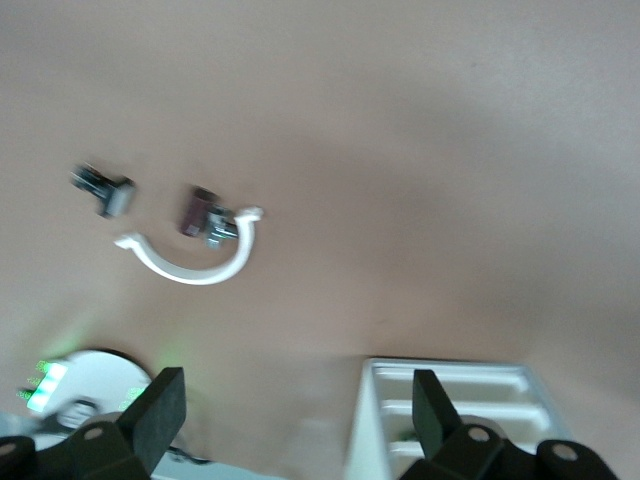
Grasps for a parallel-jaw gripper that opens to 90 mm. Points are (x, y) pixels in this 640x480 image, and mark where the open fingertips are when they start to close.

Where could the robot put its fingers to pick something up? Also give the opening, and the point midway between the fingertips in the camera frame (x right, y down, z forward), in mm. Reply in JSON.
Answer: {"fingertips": [[172, 219], [232, 243]], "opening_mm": 85, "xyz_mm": [-164, -17, 528]}

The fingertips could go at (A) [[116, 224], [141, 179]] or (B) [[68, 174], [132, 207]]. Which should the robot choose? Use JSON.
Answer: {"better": "B", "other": "slips"}

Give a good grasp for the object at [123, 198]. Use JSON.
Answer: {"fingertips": [[70, 178], [132, 203]]}

